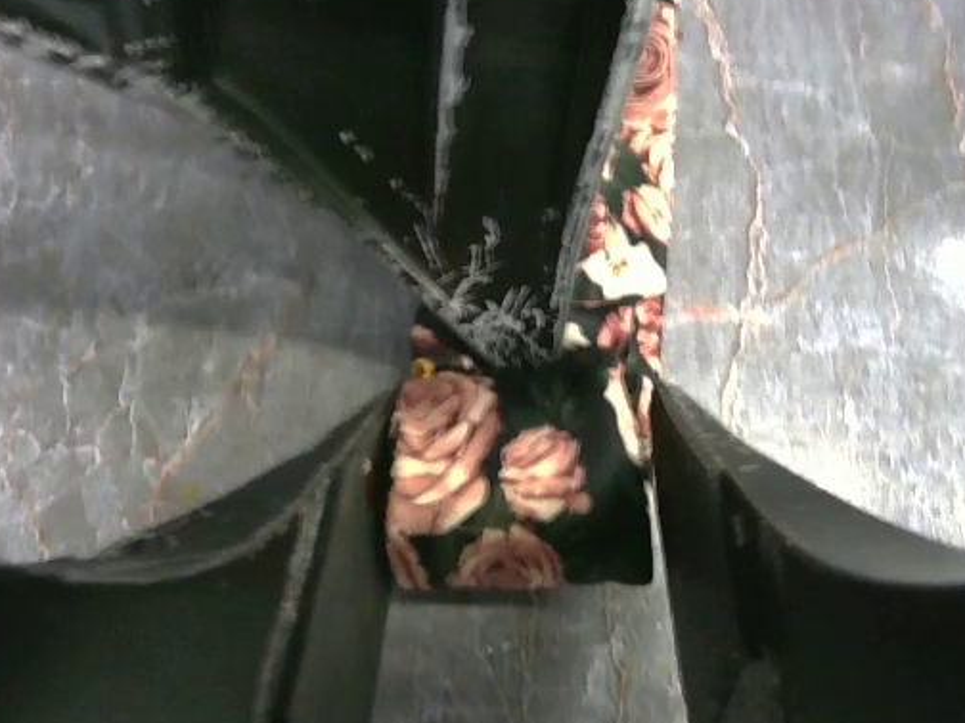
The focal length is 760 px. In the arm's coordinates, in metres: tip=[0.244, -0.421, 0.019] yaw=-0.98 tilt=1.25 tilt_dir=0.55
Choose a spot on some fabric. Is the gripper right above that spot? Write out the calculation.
Fabric: at (521, 471)
Where the gripper would land: (525, 416)
Offset right in the image ≈ -0.004 m
Offset up in the image ≈ -0.017 m
Image right, in the arm's axes = (cos(yaw), sin(yaw)) = (cos(-0.98), sin(-0.98)) = (0.557, -0.830)
Image up, in the arm's axes = (-sin(yaw), cos(yaw)) = (0.830, 0.557)
Move = offset right × image right + offset up × image up = -0.004 × (0.557, -0.830) + (-0.017) × (0.830, 0.557) = (-0.016, -0.006) m
New position = tip + move = (0.244, -0.421) + (-0.016, -0.006) = (0.228, -0.427) m
Distance to move = √((-0.016)² + (-0.006)²) = 0.017 m
Lined up (within 0.02 m)? 0.017 < 0.02, so yes
